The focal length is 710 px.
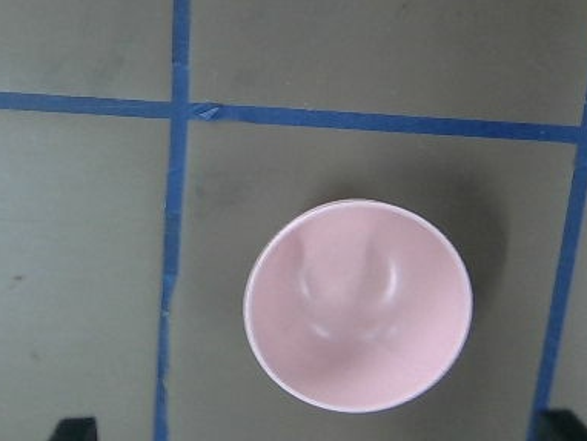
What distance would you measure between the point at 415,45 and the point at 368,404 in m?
0.202

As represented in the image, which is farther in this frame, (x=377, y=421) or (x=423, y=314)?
(x=377, y=421)

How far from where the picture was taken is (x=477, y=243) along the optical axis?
0.437 metres

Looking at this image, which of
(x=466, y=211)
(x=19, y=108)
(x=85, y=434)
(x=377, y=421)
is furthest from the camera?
(x=377, y=421)

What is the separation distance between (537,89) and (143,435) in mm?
322

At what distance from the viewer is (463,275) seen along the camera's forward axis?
1.250 ft

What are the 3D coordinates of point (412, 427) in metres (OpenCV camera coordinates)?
(0.076, 0.132, 0.471)

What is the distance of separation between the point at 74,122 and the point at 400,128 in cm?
18.9

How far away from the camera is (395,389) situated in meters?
0.408

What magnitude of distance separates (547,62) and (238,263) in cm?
21.3

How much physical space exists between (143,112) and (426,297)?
0.635 ft

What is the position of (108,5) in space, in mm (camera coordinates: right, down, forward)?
(-103, -120, 388)

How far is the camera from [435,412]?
1.537 ft

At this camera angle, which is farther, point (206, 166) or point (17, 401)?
point (17, 401)

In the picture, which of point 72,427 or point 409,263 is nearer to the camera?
point 72,427

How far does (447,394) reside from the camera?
0.465 m

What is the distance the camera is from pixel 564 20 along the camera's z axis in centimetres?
39.9

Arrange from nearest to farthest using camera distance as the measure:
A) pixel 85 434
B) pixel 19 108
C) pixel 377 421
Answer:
1. pixel 85 434
2. pixel 19 108
3. pixel 377 421

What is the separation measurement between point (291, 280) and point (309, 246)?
23mm

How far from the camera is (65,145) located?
0.409 meters

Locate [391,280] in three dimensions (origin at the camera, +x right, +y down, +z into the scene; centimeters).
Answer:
(5.8, 3.6, 43.4)

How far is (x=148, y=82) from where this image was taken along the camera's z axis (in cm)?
40.1

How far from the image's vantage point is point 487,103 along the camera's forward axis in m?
0.411
